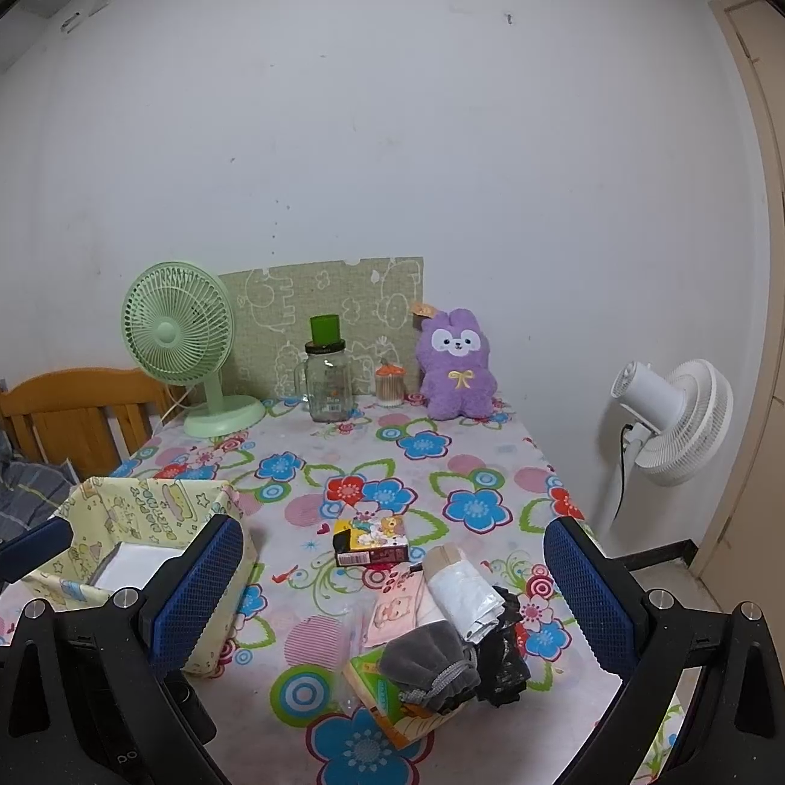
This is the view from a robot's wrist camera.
(1) Roughly where is the purple plush relative to the camera, in cm? Use x right, y down, z forward for the axes and give x, y, z.
Solution: (10.4, -11.3, 65.2)
(2) Report the vector from the camera to the pink packet as three numbers in cm, with axes x right, y down, z forward.
Solution: (0.1, 15.2, 24.9)
